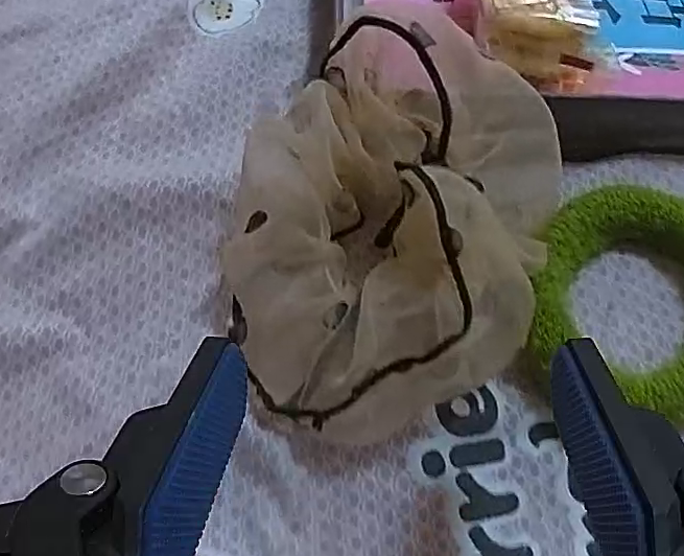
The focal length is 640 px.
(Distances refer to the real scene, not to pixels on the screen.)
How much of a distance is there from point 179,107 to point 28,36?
0.088 metres

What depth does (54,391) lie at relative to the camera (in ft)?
0.563

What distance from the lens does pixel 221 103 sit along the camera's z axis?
218mm

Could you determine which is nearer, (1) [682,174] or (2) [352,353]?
(2) [352,353]

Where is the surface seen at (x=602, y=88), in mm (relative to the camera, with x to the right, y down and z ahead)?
(98, -70, 223)

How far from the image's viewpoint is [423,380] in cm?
15.1

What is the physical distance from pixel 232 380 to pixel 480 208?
71 mm

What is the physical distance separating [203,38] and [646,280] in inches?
7.12

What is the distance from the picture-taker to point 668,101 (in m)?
0.185

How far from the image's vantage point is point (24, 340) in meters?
0.178

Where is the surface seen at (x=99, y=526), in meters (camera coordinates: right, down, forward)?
(-0.031, 0.033, 0.075)

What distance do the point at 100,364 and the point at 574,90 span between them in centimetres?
16.7

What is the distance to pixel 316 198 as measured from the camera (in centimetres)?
16.7

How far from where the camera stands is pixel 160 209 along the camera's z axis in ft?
0.647

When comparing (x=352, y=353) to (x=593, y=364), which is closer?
(x=593, y=364)

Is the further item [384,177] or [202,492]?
[384,177]

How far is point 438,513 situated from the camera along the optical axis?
158 mm

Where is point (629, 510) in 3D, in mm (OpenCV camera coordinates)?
(37, 32, 76)

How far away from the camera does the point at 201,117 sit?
0.214 m

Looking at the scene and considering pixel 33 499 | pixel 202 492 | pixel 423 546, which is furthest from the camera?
pixel 423 546

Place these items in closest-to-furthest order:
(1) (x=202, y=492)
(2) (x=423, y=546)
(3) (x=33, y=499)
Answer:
(3) (x=33, y=499), (1) (x=202, y=492), (2) (x=423, y=546)

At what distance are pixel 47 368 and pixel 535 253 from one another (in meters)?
0.141

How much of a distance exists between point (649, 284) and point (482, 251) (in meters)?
0.070
